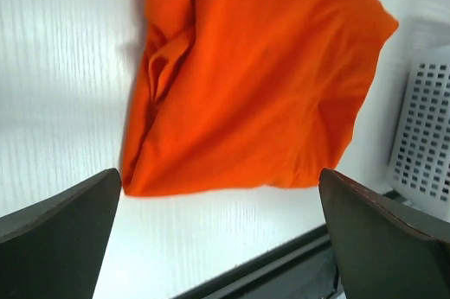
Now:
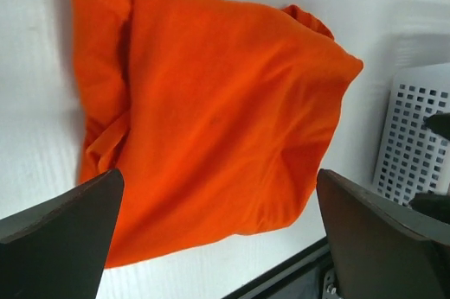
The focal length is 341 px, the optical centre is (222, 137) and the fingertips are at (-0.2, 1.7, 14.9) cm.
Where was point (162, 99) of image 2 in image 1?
[223, 19]
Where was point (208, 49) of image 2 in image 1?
out of view
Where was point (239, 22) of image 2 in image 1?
out of view
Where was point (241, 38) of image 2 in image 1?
out of view
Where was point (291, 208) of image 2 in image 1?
[324, 165]
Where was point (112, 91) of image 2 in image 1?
[179, 2]
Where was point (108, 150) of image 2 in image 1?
[171, 62]
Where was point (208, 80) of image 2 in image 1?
[266, 9]
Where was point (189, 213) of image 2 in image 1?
[236, 147]
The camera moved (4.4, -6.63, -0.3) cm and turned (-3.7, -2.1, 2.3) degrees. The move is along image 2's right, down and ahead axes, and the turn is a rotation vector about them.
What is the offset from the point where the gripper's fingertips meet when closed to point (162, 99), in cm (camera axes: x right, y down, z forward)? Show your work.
In image 1: (223, 19)
Lens distortion: small
Without the rotation = (223, 19) rotated by (3.7, 2.1, -2.3) degrees = (230, -7)
Disparity in y = -7 − 99 = -106 px
Pixels from centre = -7 − 137 = -144 px
Depth = (focal length × move down − pixels from centre × move ahead) ÷ disparity = (341 × (-6.63) − (-144) × (-0.3)) ÷ (-106) = (-2260.83 − 43.2) ÷ (-106) = -2304.03 ÷ (-106) = 21.7 cm
Right of the camera = (x − centre x) × depth ÷ focal length = (162 − 222) × 21.7 ÷ 341 = -3.8 cm
Down from the camera = (y − centre y) × depth ÷ focal length = (99 − 137) × 21.7 ÷ 341 = -2.4 cm
From the fingertips = (right, down, depth) − fingertips = (-3.8, -2.4, 21.7) − (-0.2, 1.7, 14.9) = (-3.6, -4.1, 6.8) cm
Between the fingers? no
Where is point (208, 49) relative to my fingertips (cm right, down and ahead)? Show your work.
In image 1: out of view, so can't triangulate
Estimated depth ≈ 23.0 cm
Right of the camera = (x − centre x) × depth ÷ focal length = (208 − 222) × 23.0 ÷ 341 = -0.9 cm
Down from the camera = (y − centre y) × depth ÷ focal length = (49 − 137) × 23.0 ÷ 341 = -5.9 cm
From the fingertips = (right, down, depth) − fingertips = (-0.9, -5.9, 23.0) − (-0.2, 1.7, 14.9) = (-0.7, -7.6, 8.1) cm
Between the fingers? no
